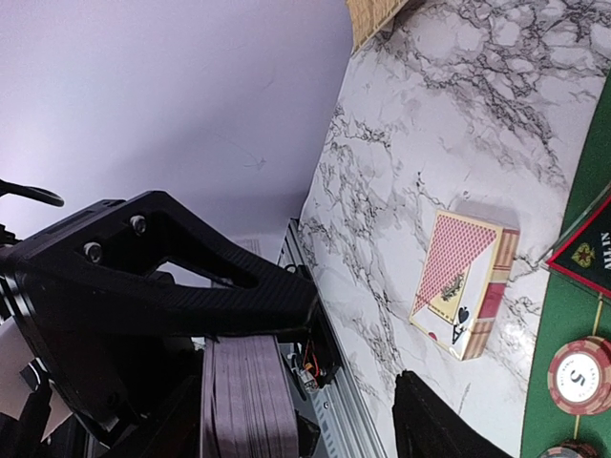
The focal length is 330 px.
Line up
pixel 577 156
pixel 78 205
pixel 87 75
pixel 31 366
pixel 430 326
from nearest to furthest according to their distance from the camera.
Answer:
pixel 31 366 < pixel 577 156 < pixel 430 326 < pixel 87 75 < pixel 78 205

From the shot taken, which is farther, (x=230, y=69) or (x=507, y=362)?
(x=230, y=69)

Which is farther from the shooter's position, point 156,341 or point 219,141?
point 219,141

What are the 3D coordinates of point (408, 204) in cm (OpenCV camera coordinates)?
(10.3, -2.1, 29.5)

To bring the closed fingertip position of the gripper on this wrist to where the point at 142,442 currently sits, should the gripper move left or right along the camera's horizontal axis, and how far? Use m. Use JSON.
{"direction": "left", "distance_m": 0.036}

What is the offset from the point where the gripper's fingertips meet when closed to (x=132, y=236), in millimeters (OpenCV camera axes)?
(-54, -49, 3)

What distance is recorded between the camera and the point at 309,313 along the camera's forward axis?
0.250ft

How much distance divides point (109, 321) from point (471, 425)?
232mm

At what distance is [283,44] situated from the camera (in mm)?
447

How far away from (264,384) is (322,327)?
0.375 meters

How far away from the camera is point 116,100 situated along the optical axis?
42.9 centimetres

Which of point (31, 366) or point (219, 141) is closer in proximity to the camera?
point (31, 366)

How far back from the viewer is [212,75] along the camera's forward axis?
0.451 meters

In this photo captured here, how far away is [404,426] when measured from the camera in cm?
8.3

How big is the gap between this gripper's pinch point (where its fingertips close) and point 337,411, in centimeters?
32.9

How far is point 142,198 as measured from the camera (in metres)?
0.111

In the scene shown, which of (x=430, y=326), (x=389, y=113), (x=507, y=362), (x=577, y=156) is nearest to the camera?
(x=577, y=156)

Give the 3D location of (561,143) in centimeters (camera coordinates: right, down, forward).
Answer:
(15.5, -4.9, 14.6)

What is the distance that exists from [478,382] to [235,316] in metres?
0.198

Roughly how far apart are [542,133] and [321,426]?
0.426 metres

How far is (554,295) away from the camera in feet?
0.471

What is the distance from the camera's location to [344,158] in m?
0.437

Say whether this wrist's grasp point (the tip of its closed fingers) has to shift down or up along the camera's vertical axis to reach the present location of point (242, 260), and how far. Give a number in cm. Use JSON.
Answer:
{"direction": "up", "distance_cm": 4.2}

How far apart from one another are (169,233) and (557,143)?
0.210 m

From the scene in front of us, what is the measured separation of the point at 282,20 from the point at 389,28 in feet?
0.569

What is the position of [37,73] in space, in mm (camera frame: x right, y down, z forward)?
(-406, -238, 362)

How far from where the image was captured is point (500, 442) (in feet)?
0.500
